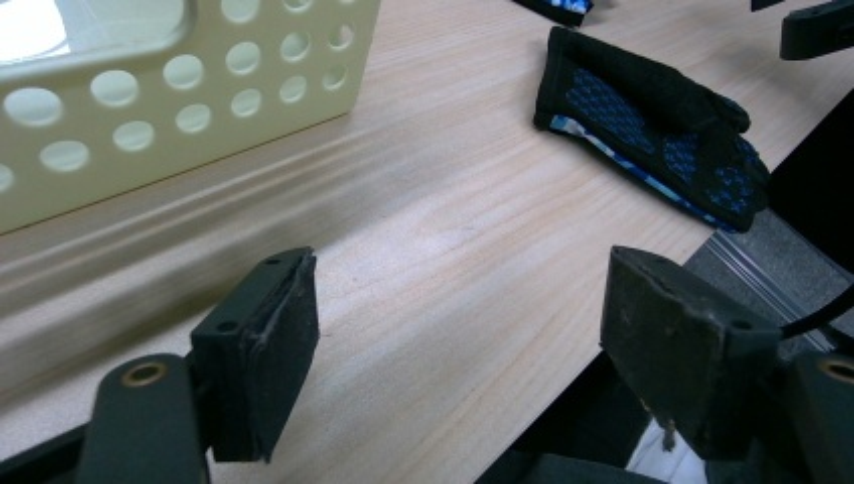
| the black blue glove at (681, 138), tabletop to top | 2.0 centimetres |
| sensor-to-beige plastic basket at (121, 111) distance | 10.1 centimetres |
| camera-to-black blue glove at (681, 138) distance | 20.5 centimetres |
